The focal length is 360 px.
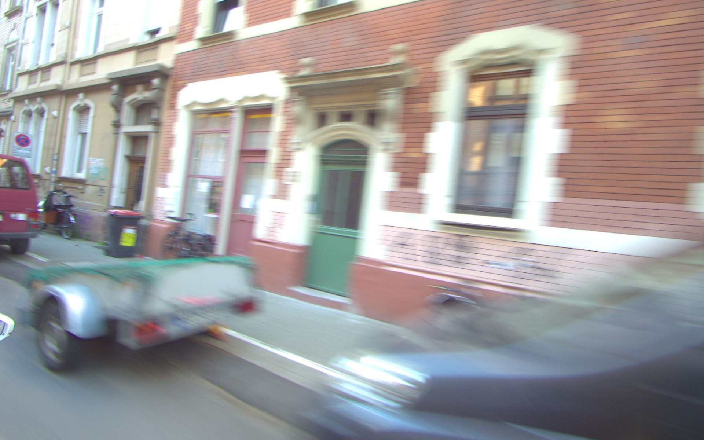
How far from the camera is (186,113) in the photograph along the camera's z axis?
879 cm

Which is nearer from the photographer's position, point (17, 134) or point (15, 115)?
point (17, 134)

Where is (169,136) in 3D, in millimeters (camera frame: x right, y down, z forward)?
(-4546, -2208, 8929)

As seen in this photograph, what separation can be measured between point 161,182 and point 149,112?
2.39m

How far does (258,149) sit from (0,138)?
50.1 feet

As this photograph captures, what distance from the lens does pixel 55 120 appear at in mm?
12002

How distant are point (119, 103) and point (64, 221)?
3.63 meters

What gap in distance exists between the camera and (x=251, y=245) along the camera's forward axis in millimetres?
7716

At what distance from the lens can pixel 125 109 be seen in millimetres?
10095

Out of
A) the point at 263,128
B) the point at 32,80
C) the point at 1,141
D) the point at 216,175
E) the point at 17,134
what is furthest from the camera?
the point at 1,141

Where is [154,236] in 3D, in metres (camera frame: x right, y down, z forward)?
(-4.87, 0.16, 8.85)

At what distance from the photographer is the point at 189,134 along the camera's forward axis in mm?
8843

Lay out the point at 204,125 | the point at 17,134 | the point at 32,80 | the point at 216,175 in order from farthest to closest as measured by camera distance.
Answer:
1. the point at 32,80
2. the point at 17,134
3. the point at 204,125
4. the point at 216,175

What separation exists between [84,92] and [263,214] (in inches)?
349

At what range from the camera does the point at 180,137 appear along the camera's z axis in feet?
28.8

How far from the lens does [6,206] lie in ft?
21.5

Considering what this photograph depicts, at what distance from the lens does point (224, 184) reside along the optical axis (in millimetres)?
7857

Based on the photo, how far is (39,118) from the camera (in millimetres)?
13076

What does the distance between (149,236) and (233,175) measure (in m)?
2.94

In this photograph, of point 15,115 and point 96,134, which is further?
point 15,115

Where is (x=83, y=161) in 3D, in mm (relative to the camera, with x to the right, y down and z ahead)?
(-9020, -2197, 12085)

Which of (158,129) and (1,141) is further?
(1,141)

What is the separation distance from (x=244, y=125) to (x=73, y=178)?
24.3ft
